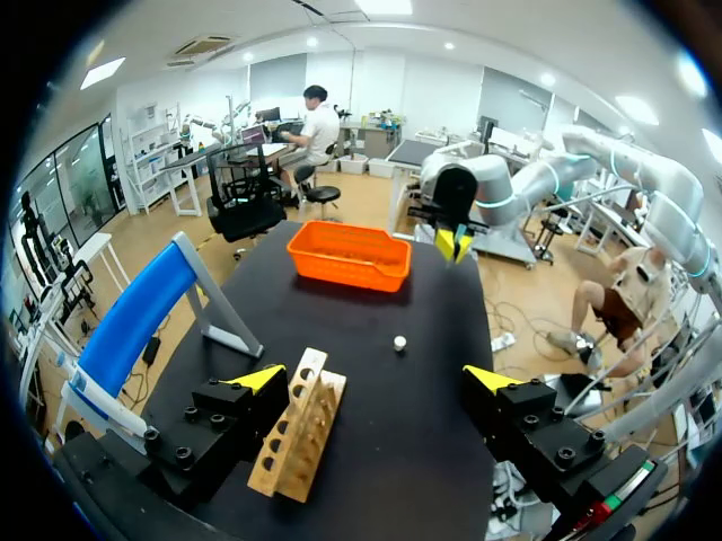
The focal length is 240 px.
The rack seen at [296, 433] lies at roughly 26.6 centimetres from the camera.
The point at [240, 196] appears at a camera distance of 149.2 centimetres.
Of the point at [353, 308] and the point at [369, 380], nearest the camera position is the point at [369, 380].
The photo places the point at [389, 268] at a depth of 65.2 centimetres.
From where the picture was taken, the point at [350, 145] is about 350.4 centimetres away.
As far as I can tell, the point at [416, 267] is 67.5 centimetres from the camera.
